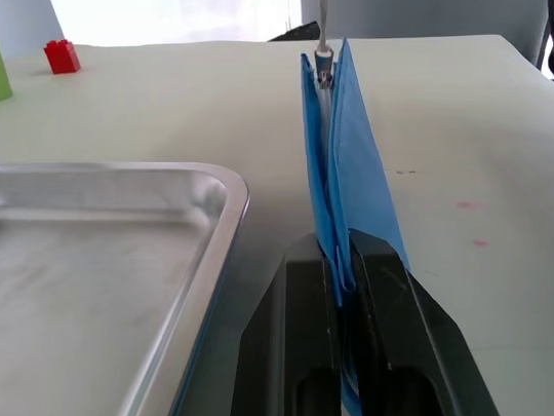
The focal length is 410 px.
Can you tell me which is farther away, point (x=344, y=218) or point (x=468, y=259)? point (x=468, y=259)
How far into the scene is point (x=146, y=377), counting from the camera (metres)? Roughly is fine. about 0.15 m
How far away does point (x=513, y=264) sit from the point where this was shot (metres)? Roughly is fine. about 0.18 m
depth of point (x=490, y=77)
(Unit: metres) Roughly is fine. about 0.41 m
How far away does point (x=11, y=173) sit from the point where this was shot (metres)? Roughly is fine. about 0.27 m
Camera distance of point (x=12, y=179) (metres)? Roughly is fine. about 0.27 m
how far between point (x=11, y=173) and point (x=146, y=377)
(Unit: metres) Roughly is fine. about 0.19 m
